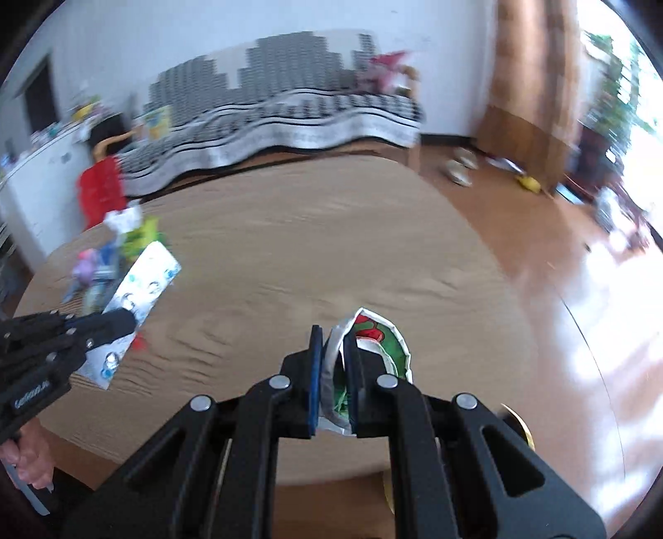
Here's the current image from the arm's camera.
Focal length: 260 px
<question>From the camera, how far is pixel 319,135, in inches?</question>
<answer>36.8 in</answer>
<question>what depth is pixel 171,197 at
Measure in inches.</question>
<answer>19.0 in</answer>
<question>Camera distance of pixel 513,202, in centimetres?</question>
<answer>116.6 cm</answer>
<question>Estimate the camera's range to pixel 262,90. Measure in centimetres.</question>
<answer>116.8 cm</answer>
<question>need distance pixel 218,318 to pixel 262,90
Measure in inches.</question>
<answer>57.9 in</answer>
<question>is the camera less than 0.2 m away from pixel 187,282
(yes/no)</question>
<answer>no</answer>
